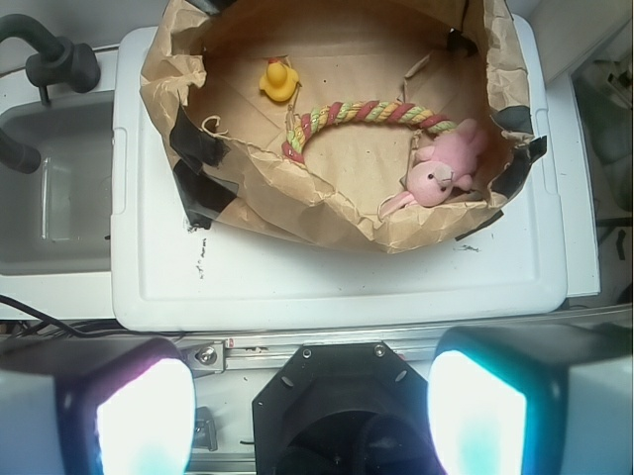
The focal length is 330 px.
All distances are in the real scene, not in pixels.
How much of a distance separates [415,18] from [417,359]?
30.9 centimetres

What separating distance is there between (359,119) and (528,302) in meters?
0.220

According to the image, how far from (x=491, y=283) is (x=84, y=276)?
1.231ft

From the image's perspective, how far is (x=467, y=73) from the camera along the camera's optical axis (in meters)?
0.288

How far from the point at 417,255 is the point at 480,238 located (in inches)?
2.28

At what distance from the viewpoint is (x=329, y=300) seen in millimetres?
284

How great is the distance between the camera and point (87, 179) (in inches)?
12.39

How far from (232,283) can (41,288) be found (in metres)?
0.199

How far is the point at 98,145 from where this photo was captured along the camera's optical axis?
0.316m

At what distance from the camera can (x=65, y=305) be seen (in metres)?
0.304

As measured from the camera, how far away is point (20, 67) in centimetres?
33.2

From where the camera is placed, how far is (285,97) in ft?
0.969

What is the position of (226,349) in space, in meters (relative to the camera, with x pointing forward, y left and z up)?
(0.287, 0.066, -0.095)

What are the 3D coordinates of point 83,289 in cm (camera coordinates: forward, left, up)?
(30.4, 21.0, -4.5)

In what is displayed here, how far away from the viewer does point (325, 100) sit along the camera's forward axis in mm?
300

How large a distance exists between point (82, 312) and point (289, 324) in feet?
0.658

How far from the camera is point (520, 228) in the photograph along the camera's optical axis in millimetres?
279

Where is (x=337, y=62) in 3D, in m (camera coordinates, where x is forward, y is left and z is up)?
(0.302, -0.034, 0.169)
